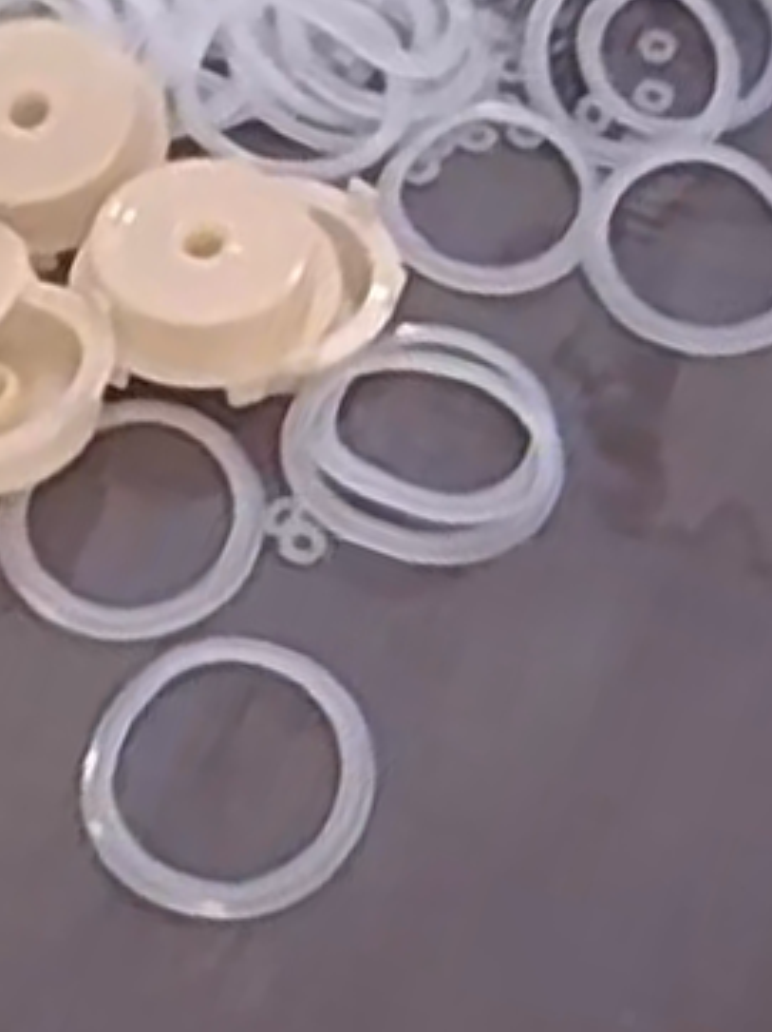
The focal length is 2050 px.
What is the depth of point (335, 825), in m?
0.371
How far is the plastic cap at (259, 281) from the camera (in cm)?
42.5
